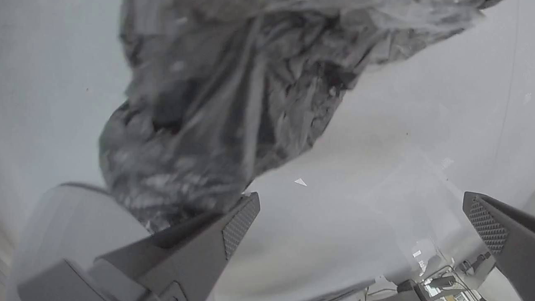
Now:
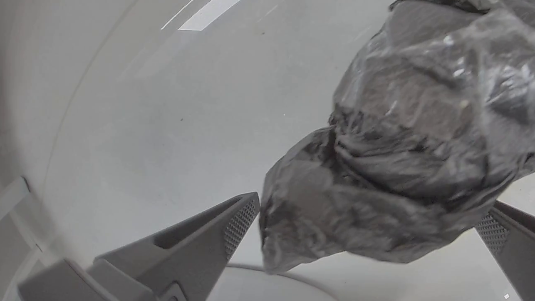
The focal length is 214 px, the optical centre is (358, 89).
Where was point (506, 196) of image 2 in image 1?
[379, 134]
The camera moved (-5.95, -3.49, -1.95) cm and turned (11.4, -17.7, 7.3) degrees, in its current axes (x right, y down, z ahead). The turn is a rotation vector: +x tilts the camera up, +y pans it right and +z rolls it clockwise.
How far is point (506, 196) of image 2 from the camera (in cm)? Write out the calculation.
Match in image 1: (379, 134)
Lens distortion: too large to triangulate
Depth ≈ 14.2 cm
